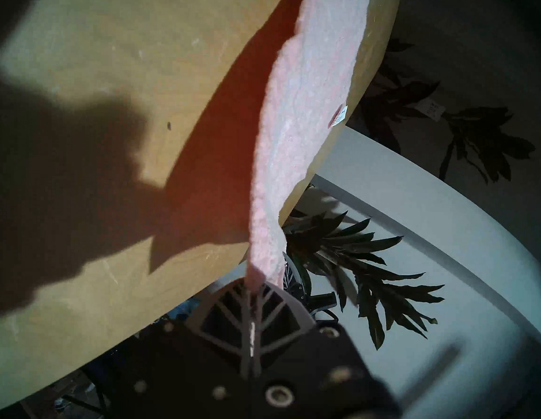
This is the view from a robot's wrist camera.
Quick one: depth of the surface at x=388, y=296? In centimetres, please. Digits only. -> 103.4
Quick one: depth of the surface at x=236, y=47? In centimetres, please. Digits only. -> 9.9
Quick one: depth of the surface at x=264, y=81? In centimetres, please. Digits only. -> 13.6
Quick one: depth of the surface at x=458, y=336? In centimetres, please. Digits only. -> 124.9
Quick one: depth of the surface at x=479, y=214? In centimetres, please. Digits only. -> 73.1
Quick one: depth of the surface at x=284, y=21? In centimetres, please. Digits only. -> 11.7
